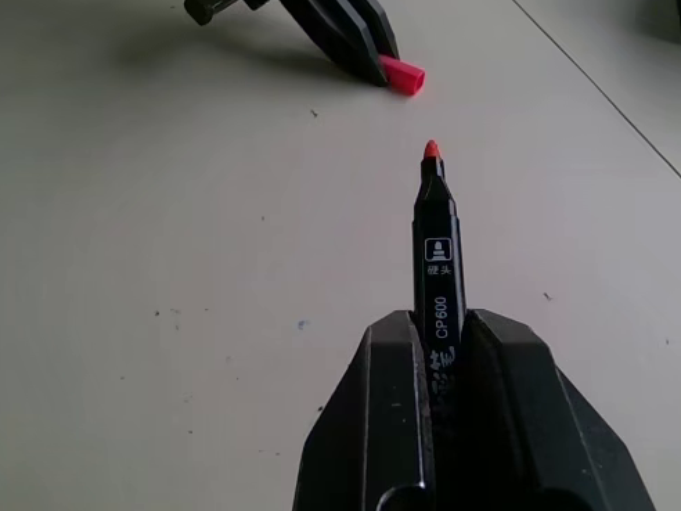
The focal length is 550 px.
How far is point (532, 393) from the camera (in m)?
0.067
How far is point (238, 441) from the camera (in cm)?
18.1
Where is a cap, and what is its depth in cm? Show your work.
Location: (400, 74)
Edges: (384, 70), (423, 86)
Apparent span = √((423 - 384)² + (86 - 70)²) = 42 px
Actual span ≈ 2.2 cm
Distance from the camera = focal length · actual span / apparent span = 550 · 2.2 / 42 = 28.8 cm
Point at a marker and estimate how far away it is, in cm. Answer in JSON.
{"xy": [435, 269], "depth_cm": 9.8}
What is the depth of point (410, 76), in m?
0.285
